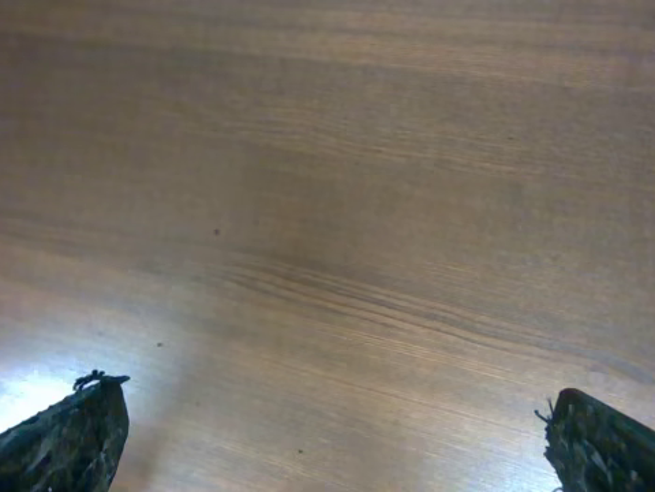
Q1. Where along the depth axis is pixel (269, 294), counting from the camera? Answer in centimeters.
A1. It's roughly 49.0 centimeters from the lens.

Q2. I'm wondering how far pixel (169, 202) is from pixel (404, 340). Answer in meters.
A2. Straight line: 0.313 meters.

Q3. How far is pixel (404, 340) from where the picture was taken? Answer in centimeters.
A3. 45.1 centimeters or so.

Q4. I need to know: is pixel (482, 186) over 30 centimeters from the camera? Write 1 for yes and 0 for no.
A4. 1

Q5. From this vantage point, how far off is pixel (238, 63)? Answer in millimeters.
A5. Close to 528 millimeters.

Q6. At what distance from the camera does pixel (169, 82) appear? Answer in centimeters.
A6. 54.6 centimeters.

